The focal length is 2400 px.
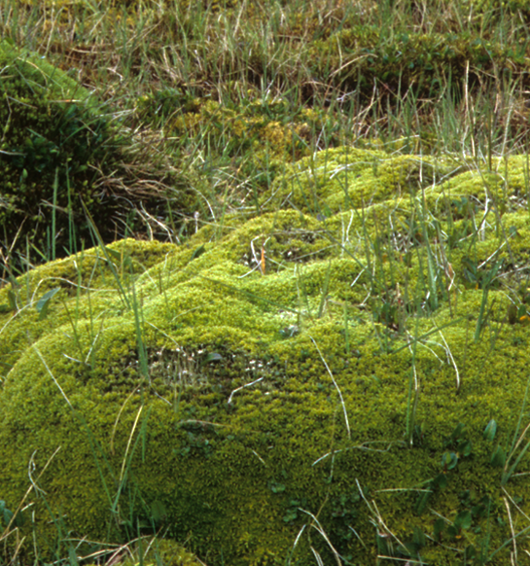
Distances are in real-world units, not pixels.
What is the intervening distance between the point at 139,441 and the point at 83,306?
3.53 feet

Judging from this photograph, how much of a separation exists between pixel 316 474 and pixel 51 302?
162cm

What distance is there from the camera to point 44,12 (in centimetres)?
1225

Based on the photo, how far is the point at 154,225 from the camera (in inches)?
358

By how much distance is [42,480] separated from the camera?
6098mm

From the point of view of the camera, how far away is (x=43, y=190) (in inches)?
353

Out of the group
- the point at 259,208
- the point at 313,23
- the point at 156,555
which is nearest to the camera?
the point at 156,555

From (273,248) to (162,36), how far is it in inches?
196

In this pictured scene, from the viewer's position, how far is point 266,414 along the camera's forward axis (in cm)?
603

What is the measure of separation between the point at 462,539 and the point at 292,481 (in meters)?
0.44

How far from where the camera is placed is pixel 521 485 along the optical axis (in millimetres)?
5948

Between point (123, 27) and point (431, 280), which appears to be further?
point (123, 27)

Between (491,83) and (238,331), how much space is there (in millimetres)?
5730

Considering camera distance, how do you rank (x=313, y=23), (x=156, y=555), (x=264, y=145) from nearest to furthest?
(x=156, y=555) → (x=264, y=145) → (x=313, y=23)

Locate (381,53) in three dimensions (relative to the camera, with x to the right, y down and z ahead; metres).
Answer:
(0.58, -1.14, 11.87)

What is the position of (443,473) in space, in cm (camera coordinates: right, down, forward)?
(44, 47, 591)

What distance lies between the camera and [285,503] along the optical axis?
5896 millimetres

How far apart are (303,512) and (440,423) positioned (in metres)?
0.43

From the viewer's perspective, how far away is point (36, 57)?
930cm

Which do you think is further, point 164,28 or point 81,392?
point 164,28

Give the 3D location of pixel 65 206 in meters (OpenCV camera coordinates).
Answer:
(-0.74, -0.28, 8.92)

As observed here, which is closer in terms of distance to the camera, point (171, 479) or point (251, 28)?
point (171, 479)

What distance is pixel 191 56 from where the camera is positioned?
11741 mm
